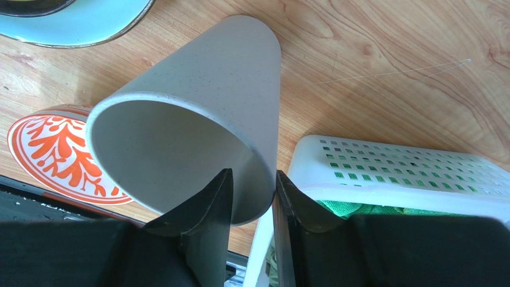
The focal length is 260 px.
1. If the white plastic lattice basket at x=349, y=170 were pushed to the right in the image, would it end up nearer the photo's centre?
no
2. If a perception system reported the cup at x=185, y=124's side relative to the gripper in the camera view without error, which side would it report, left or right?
left
